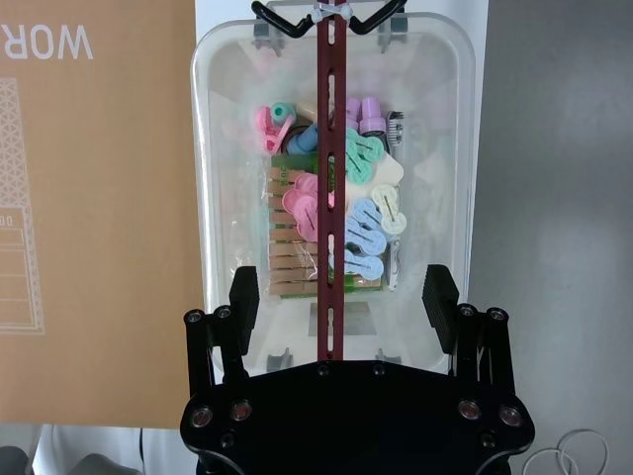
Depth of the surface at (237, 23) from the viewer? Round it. 27 centimetres.
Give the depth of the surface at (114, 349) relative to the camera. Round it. 51 centimetres.
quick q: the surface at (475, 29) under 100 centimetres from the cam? Yes.
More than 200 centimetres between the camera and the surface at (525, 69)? No.
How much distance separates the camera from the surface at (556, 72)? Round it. 97 centimetres.
